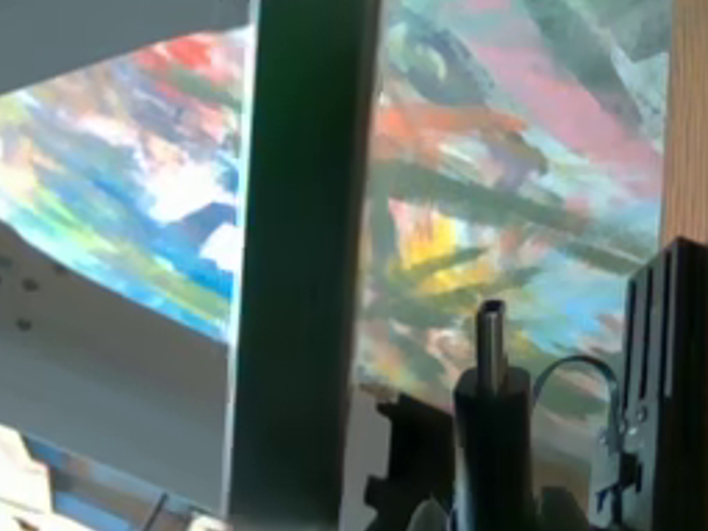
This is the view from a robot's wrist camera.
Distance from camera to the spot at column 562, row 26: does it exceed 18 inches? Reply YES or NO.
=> YES.
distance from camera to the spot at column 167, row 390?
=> Around 14.0 inches.
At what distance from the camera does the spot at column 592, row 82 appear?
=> Around 36.2 inches.
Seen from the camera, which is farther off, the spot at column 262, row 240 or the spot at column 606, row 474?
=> The spot at column 606, row 474.
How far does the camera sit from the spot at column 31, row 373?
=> Around 13.4 inches.
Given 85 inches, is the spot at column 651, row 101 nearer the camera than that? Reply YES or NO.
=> YES.
